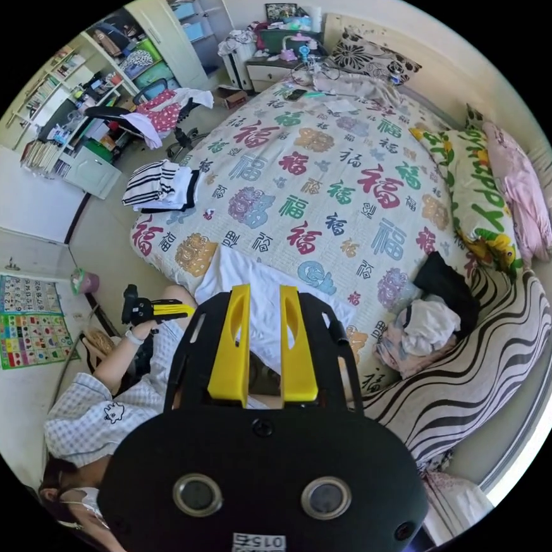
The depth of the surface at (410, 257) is 0.588m.
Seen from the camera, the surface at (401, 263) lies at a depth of 0.587m.
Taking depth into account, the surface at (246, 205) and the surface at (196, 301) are 0.420m apart.
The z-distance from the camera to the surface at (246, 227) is 0.652m.
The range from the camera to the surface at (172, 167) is 0.536m.
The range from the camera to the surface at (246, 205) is 0.664m.
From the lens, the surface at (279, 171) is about 0.676m away.
